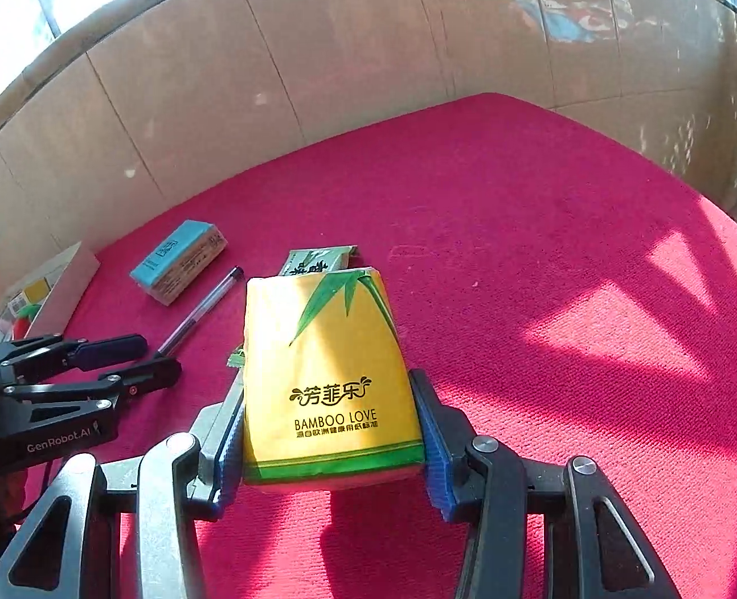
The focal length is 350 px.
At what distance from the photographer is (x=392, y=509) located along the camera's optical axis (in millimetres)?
113

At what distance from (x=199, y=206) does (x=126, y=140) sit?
135mm

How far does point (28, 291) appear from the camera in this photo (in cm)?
23.8

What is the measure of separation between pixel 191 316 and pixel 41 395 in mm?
116

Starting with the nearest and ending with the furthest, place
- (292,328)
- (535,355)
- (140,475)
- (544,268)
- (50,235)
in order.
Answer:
(140,475)
(292,328)
(535,355)
(544,268)
(50,235)

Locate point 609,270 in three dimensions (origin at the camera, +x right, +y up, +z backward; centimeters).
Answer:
(13.0, 1.4, -15.5)

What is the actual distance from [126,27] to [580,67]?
645 millimetres

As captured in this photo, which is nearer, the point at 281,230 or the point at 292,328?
the point at 292,328

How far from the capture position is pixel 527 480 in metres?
0.066

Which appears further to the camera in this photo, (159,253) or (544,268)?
(159,253)

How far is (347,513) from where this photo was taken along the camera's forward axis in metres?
0.116

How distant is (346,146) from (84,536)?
0.381m

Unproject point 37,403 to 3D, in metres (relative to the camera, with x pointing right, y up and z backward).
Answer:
(-0.154, -0.051, -0.104)

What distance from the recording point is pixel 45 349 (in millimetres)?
151

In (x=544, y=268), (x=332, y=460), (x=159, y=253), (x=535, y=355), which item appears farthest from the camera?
(x=159, y=253)

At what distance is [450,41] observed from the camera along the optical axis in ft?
1.145

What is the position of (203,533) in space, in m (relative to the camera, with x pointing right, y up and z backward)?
(-0.069, -0.105, -0.117)

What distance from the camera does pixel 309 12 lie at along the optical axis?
0.292 m

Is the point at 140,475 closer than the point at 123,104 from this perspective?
Yes

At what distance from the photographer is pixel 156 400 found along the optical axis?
0.178 metres

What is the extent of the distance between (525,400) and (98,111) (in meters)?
0.488

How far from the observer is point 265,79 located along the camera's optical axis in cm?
33.1

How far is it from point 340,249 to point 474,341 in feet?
0.311
